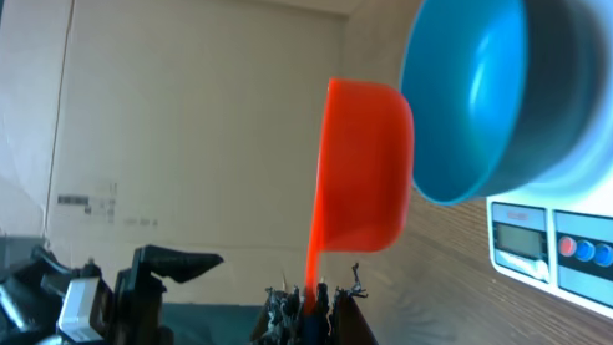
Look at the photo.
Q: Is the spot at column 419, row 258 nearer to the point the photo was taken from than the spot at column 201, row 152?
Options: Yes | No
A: Yes
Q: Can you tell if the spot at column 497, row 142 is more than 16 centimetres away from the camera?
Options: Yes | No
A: Yes
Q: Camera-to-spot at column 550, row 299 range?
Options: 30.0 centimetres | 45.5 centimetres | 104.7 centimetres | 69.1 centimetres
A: 30.0 centimetres
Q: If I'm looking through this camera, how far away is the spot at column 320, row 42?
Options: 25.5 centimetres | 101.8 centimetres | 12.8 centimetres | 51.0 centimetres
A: 101.8 centimetres
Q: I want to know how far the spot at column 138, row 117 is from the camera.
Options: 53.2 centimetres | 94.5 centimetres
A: 94.5 centimetres
